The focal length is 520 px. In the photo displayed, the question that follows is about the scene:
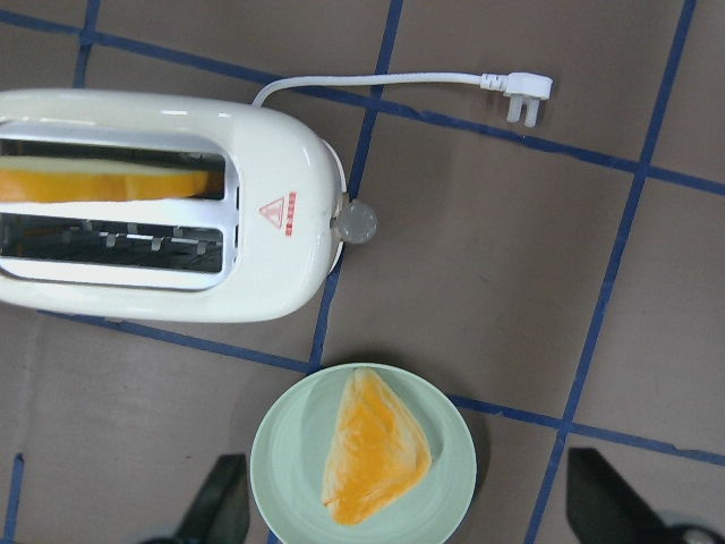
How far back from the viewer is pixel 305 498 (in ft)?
1.588

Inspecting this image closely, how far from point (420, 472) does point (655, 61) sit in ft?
1.316

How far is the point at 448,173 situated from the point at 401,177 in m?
0.040

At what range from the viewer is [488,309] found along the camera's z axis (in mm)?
467

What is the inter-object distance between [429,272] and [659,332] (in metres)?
0.216

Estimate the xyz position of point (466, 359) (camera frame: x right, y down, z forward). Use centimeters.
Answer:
(8.7, 8.3, 47.4)

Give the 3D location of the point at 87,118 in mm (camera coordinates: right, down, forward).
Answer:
(-154, -82, 285)

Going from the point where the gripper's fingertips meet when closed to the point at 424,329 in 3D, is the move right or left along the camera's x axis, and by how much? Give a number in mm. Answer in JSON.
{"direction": "right", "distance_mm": 38}

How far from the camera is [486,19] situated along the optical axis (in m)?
0.434

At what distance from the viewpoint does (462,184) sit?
452 mm

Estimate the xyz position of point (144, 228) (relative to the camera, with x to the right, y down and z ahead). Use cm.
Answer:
(-13.7, -2.4, 31.8)

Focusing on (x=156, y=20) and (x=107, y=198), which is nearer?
(x=107, y=198)

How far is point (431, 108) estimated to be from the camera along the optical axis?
0.443 m

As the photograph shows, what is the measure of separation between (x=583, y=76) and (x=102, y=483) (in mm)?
564

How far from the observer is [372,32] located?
1.427 feet

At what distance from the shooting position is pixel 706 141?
1.470 ft

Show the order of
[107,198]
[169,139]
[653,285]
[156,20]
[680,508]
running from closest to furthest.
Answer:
1. [107,198]
2. [169,139]
3. [156,20]
4. [653,285]
5. [680,508]

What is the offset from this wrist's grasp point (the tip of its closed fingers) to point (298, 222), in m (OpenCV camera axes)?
(-0.050, -0.086, 0.134)

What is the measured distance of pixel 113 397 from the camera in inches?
18.72

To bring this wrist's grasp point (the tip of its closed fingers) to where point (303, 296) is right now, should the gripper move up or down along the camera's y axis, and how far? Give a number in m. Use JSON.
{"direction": "up", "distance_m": 0.043}

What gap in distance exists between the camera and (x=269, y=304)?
306 mm

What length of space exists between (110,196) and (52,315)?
288 millimetres

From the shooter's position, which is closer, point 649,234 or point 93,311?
point 93,311

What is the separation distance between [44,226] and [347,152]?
0.233 m

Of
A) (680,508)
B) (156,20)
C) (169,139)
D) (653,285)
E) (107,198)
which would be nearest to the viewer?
(107,198)

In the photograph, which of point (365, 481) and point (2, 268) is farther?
point (365, 481)

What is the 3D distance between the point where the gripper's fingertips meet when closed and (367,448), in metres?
0.286
